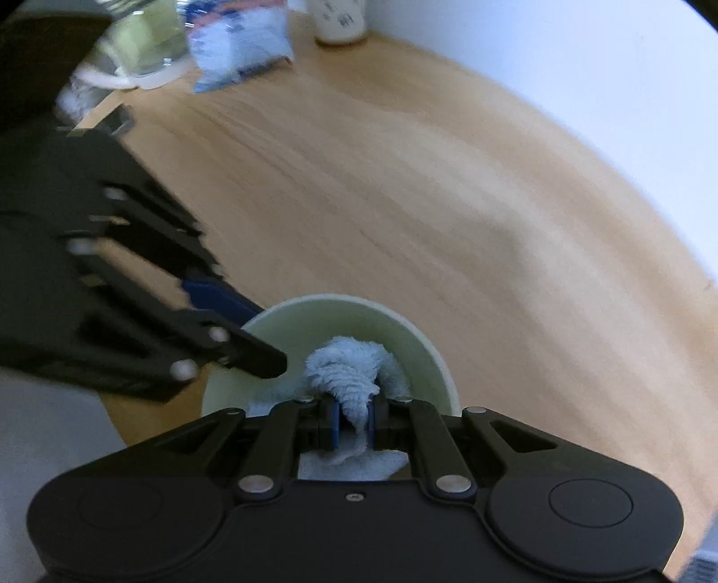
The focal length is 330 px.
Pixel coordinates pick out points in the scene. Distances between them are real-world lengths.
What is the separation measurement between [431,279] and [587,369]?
13.1 centimetres

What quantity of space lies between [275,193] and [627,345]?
30.1cm

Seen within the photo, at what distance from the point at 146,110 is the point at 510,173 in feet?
1.419

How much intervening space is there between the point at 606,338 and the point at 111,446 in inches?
15.47

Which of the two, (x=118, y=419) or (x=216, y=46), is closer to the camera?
(x=118, y=419)

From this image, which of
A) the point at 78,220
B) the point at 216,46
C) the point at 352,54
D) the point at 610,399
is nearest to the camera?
the point at 78,220

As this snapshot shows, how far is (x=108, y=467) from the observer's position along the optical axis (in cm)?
5.0

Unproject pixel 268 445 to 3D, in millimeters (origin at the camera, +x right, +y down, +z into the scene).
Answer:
(-21, 31, 71)

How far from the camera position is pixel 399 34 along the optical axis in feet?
1.007

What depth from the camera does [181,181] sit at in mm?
262

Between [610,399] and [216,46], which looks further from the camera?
[216,46]

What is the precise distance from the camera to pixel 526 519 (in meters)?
0.042

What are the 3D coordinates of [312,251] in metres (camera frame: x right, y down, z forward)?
(-0.033, -0.042, 0.231)

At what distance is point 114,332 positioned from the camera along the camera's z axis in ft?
0.259

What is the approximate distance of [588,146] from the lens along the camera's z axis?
247 mm

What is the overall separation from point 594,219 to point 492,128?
0.123 m

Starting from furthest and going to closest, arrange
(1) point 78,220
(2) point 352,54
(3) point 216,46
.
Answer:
(2) point 352,54 > (3) point 216,46 > (1) point 78,220

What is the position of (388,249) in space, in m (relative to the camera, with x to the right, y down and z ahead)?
(0.021, -0.043, 0.227)

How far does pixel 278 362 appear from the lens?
0.147 m

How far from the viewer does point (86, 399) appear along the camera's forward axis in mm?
212

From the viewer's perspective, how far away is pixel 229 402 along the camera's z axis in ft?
0.476

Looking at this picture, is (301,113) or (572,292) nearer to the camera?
(572,292)

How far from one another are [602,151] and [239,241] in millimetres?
358
